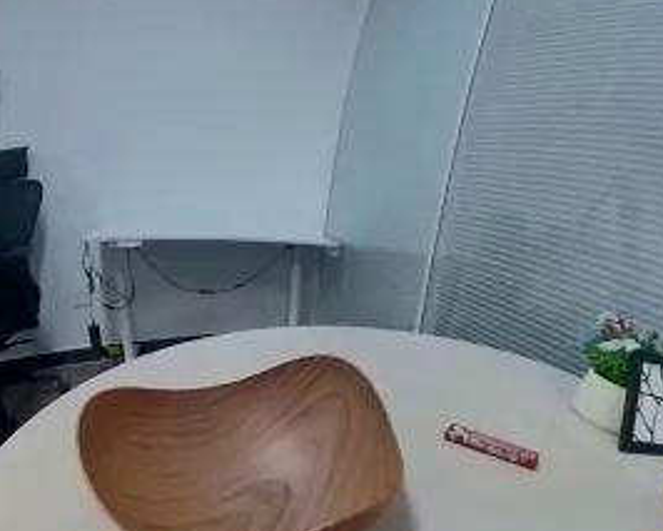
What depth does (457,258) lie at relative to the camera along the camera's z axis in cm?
129.0

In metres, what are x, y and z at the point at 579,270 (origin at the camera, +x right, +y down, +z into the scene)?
(0.607, -0.025, 0.837)

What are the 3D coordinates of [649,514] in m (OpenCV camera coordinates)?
(0.318, 0.246, 0.233)

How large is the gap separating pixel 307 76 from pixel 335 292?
1193 mm

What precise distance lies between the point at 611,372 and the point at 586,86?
845 mm

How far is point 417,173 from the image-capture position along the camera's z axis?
1.55 m

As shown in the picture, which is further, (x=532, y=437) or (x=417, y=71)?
(x=417, y=71)

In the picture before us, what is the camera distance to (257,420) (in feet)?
1.19

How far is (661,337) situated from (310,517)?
54.7 centimetres

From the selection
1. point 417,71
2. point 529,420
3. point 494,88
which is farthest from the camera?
point 417,71

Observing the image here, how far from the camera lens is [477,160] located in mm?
1248

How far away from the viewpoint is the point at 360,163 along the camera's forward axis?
2.01 meters

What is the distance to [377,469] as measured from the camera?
274 millimetres

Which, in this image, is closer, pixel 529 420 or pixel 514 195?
pixel 529 420

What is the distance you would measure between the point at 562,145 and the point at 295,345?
86.2 cm

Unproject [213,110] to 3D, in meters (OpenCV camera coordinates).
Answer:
(-0.630, -0.802, 2.149)

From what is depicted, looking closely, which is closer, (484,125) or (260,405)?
(260,405)

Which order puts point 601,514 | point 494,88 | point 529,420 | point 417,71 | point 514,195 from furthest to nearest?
point 417,71 > point 494,88 > point 514,195 > point 529,420 > point 601,514

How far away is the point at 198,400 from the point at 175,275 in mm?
1854

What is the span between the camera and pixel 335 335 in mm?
752

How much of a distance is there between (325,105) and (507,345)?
1.75m

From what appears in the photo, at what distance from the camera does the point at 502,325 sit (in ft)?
3.49

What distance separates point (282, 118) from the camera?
2229 mm
